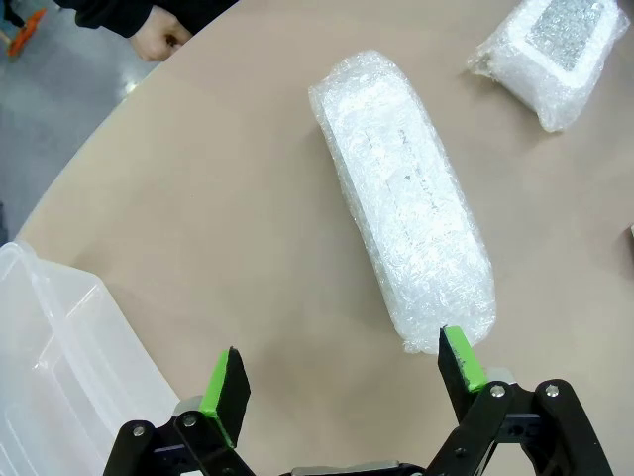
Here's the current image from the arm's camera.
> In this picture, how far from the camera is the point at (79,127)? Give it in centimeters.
146.9
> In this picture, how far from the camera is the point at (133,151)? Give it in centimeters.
30.0
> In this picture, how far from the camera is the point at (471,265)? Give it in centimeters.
15.8
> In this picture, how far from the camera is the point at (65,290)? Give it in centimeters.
21.1
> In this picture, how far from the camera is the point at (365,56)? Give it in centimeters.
18.8
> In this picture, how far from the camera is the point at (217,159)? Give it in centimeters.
27.9
